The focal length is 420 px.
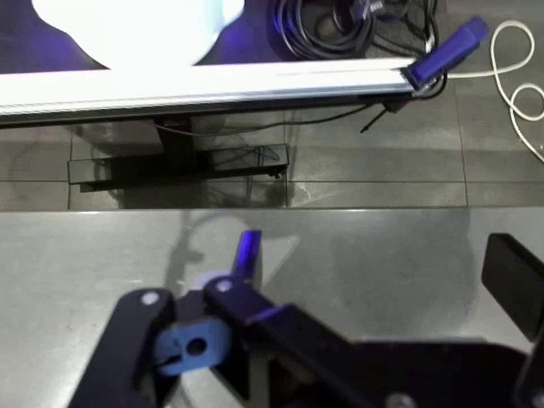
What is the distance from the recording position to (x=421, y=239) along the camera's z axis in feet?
1.042

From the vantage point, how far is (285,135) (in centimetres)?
132.9

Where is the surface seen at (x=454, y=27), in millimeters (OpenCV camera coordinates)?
(649, -630, 1443)

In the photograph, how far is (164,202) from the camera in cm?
125.8

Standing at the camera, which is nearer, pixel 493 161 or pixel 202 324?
pixel 202 324

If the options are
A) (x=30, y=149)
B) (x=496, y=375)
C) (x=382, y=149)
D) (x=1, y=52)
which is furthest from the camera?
(x=382, y=149)

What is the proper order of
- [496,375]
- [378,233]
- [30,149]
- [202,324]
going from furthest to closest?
[30,149], [378,233], [202,324], [496,375]

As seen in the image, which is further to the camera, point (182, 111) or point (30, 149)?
point (30, 149)

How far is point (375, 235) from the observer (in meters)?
0.313

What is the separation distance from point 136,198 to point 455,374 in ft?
4.077

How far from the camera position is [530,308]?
12.6 centimetres

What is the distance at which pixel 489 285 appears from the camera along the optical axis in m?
0.152

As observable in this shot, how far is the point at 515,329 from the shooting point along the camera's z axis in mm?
317

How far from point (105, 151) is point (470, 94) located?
1.215 metres

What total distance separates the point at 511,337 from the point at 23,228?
14.29 inches

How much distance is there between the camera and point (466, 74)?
143.2 cm

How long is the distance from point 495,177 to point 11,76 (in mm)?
1433

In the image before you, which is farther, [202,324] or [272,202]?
[272,202]

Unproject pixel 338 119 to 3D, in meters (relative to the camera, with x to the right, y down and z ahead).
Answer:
(0.220, -0.277, 1.356)

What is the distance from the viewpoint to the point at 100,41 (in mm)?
386

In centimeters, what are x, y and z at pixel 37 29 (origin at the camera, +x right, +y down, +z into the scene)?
(-21.0, -15.8, 39.0)

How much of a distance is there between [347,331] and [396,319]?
3.9 cm

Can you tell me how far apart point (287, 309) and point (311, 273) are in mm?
209
